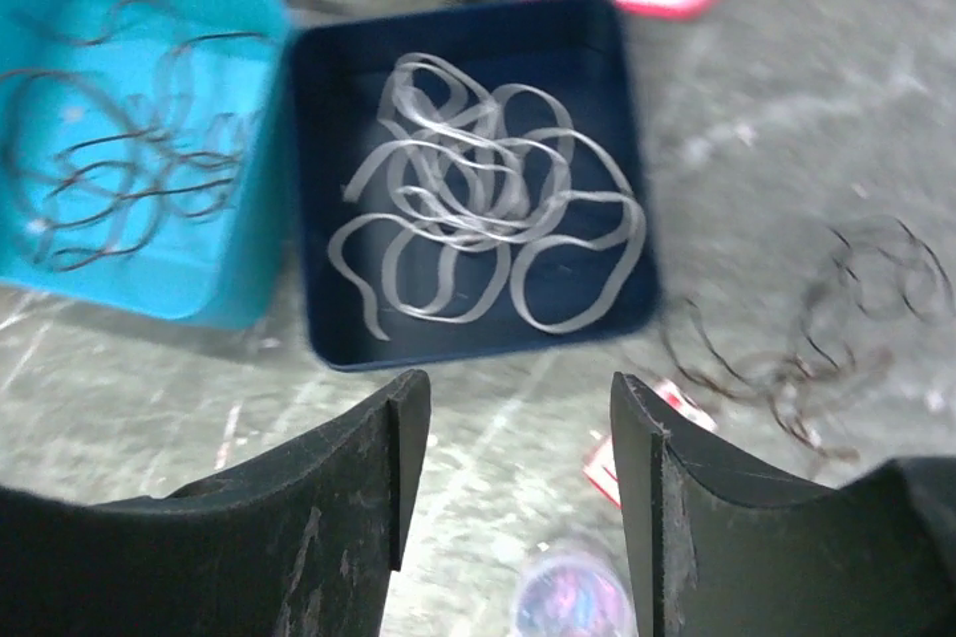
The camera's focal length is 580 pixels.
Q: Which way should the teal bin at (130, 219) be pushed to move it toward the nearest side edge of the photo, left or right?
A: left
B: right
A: A: left
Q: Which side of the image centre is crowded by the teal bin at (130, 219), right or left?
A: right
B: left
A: B: left
